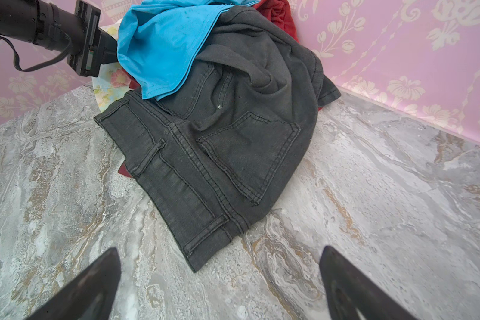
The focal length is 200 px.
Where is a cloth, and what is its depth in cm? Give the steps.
Pixel: (213, 144)
Opposite edges: (147, 193), (315, 56)
Span in the image = √((315 - 147)² + (193 - 56)²) = 217 px
Physical span ≈ 30.9 cm
Depth = focal length · physical span / span in the image = 200 · 30.9 / 217 = 28.5 cm
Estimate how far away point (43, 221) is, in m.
0.277
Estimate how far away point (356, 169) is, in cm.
29.6
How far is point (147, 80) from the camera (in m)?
0.344
